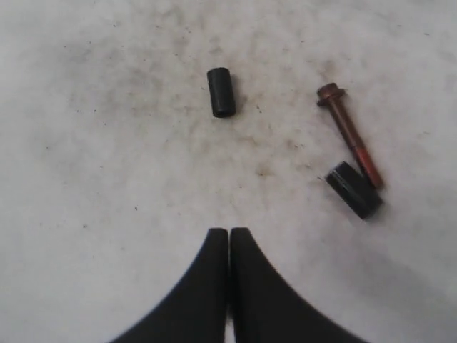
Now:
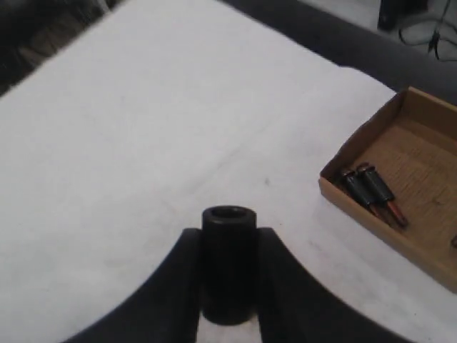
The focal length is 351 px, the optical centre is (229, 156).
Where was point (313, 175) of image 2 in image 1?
out of view
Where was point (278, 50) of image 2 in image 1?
out of view
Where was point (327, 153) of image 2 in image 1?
out of view
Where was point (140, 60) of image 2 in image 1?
out of view
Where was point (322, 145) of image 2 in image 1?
out of view
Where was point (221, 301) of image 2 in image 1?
moved
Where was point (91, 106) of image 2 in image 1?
out of view
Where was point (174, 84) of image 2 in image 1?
out of view
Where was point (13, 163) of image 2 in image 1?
out of view
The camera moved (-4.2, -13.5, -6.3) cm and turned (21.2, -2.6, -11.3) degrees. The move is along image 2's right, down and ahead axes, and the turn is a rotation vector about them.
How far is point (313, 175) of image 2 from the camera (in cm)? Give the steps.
In image 1: out of view, so can't triangulate
Depth ≈ 43.3 cm
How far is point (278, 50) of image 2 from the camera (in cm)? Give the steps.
In image 1: out of view, so can't triangulate
Depth ≈ 56.8 cm
